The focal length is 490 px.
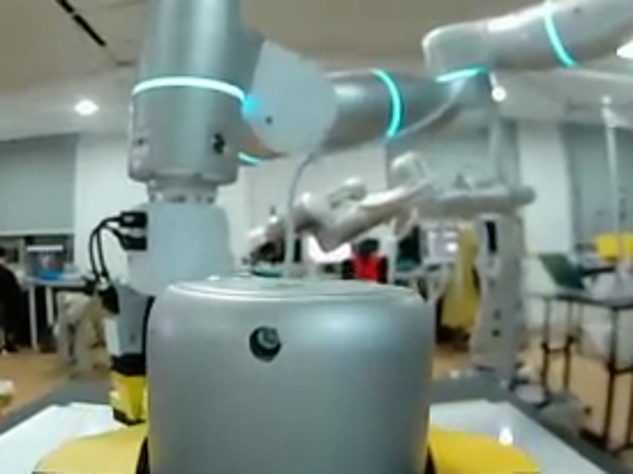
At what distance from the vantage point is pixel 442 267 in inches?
187.82

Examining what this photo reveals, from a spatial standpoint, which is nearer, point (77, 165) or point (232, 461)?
point (232, 461)

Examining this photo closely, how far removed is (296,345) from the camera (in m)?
0.069

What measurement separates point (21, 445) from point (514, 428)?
53.7 centimetres

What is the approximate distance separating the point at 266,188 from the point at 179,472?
4.967 m

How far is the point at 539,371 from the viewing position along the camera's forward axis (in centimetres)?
244.5

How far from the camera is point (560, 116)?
4761 mm

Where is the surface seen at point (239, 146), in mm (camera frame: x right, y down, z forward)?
(-65, -76, 404)

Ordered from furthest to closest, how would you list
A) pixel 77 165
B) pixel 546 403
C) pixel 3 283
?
pixel 77 165, pixel 3 283, pixel 546 403

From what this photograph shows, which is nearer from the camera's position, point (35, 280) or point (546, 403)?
point (546, 403)

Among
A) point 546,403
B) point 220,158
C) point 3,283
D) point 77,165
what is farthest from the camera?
point 77,165

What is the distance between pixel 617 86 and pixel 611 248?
1.627 m

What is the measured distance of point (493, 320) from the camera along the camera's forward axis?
2154mm

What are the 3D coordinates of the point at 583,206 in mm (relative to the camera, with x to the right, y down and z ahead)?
(2804, -296, 4600)

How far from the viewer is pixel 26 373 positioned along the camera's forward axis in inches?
132.03

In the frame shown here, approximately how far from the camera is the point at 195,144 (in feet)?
1.207

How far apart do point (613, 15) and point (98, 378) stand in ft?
12.515

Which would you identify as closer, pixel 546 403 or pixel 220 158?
pixel 220 158

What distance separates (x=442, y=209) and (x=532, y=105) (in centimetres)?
340.7

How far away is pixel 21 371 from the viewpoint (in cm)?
345.7

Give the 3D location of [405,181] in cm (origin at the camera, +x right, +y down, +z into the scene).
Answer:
(28.7, -17.7, 155.4)

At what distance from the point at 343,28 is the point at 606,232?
3338 mm

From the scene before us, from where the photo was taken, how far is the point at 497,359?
2.148m
